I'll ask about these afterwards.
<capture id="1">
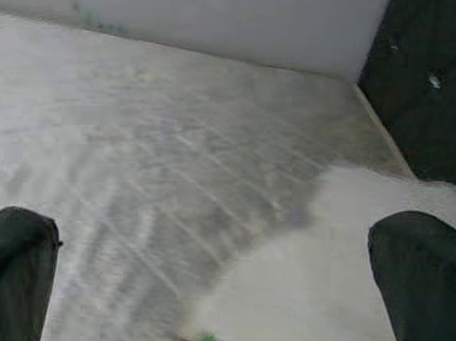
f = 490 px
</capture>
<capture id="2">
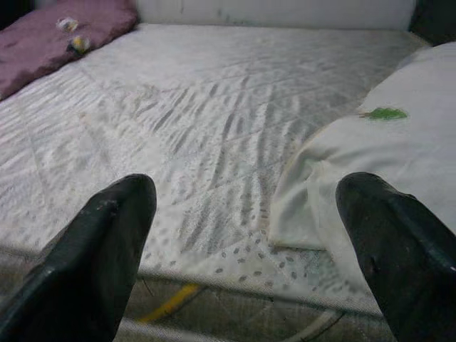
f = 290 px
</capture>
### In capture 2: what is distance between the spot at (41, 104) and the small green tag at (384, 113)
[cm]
73.0 cm

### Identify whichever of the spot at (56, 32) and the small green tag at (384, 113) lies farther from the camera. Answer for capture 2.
the spot at (56, 32)

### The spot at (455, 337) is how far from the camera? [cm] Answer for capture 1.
7.7 cm

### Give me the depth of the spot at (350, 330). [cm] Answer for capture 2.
28.7 cm

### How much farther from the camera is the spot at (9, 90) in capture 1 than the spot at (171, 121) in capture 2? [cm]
35.4 cm

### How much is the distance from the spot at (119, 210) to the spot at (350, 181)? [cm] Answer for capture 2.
7.4 cm

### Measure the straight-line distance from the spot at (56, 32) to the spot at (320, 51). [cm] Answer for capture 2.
104.2 cm

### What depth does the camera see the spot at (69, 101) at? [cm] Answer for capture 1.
97.3 cm

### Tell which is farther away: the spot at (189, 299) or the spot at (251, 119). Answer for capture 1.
the spot at (251, 119)

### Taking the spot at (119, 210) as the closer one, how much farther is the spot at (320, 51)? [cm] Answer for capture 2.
93.9 cm

